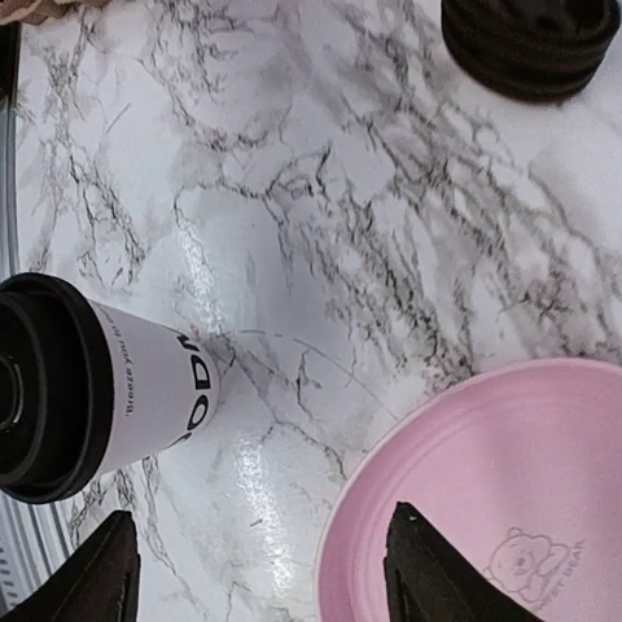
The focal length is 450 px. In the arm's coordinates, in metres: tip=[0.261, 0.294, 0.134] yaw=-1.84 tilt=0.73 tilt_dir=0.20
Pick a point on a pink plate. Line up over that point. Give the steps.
Pink plate: pixel (543, 465)
Spot straight below the gripper: (355, 455)
Gap right in the picture ≈ 0.092 m
Gap up in the picture ≈ -0.009 m
Picture right, in the arm's axes = (cos(yaw), sin(yaw)) = (cos(-1.84), sin(-1.84)) = (-0.266, -0.964)
Picture up, in the arm's axes = (-sin(yaw), cos(yaw)) = (0.964, -0.266)
Move = gap right × picture right + gap up × picture up = 0.092 × (-0.266, -0.964) + (-0.009) × (0.964, -0.266) = (-0.033, -0.086) m
New position = tip + move = (0.261, 0.294) + (-0.033, -0.086) = (0.228, 0.208) m
Length of the move = √((-0.033)² + (-0.086)²) = 0.092 m
Lined up already (within 0.02 m)? 0.092 ≥ 0.02, so no
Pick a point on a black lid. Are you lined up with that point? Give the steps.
Black lid: pixel (25, 362)
Spot straight below the gripper: (355, 455)
Gap right in the picture ≈ -0.086 m
Gap up in the picture ≈ 0.042 m
Picture right, in the arm's axes = (cos(yaw), sin(yaw)) = (cos(-1.84), sin(-1.84)) = (-0.266, -0.964)
Picture up, in the arm's axes = (-sin(yaw), cos(yaw)) = (0.964, -0.266)
Move = gap right × picture right + gap up × picture up = -0.086 × (-0.266, -0.964) + 0.042 × (0.964, -0.266) = (0.063, 0.072) m
New position = tip + move = (0.261, 0.294) + (0.063, 0.072) = (0.324, 0.366) m
Length of the move = √(0.063² + 0.072²) = 0.096 m
Lined up (within 0.02 m)? 0.096 ≥ 0.02, so no
